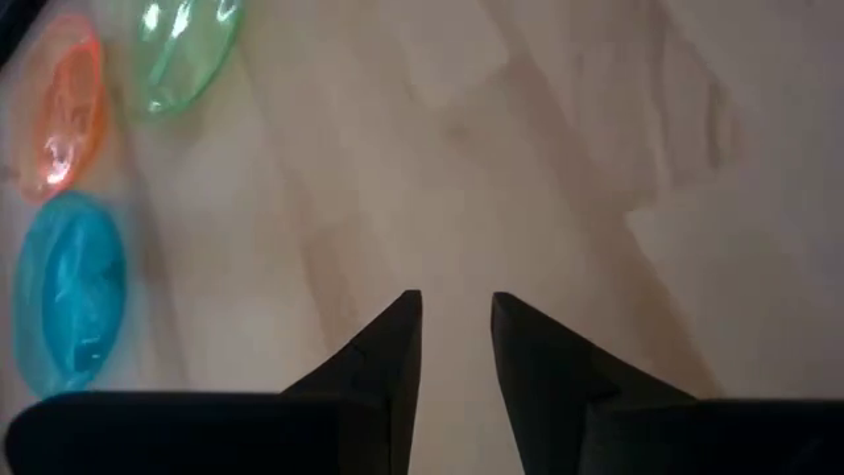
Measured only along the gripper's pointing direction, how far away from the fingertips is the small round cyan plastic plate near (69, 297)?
17.6 cm

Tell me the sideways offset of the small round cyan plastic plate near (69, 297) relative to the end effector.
Left by 26.8 cm

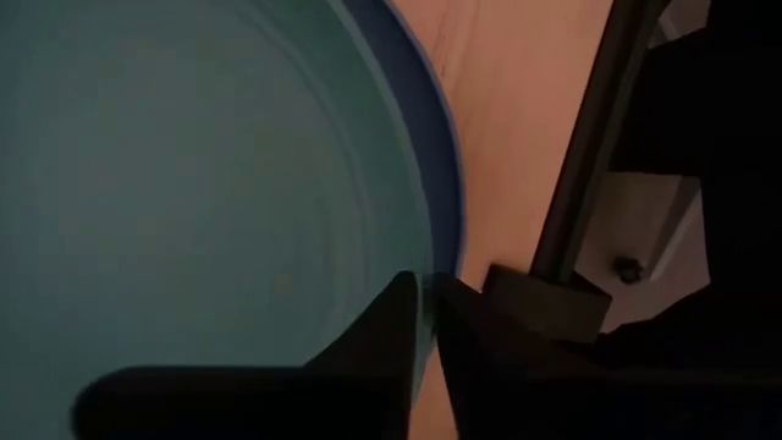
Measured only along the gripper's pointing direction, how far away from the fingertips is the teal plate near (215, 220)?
7.1 cm

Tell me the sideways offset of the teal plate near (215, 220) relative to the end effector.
Left by 9.1 cm

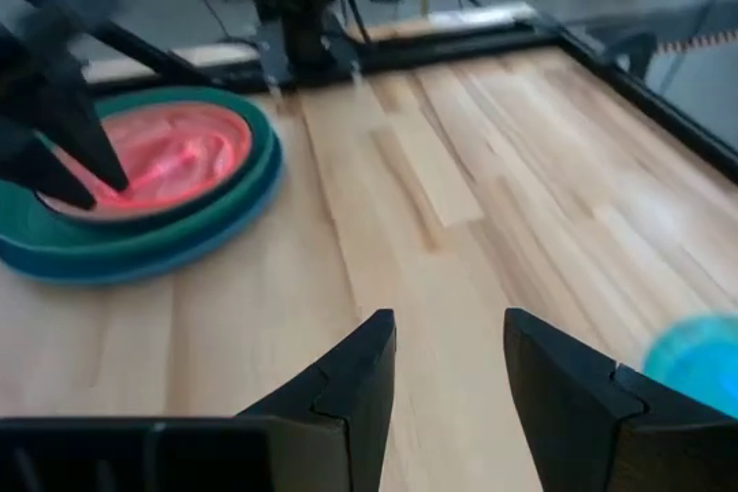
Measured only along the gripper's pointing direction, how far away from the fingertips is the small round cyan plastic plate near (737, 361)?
16.0 cm

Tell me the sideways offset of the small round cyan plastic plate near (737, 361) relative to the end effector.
Right by 21.2 cm

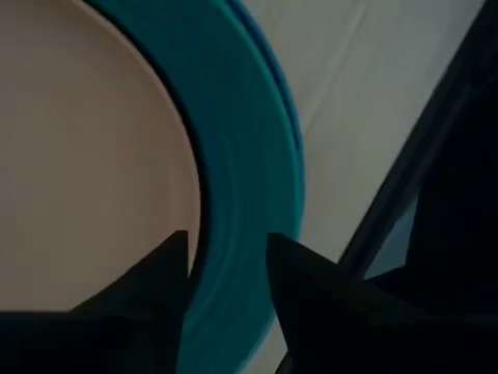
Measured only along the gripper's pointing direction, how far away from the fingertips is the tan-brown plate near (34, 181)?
6.3 cm

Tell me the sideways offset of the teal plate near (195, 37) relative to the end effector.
Left by 1.3 cm

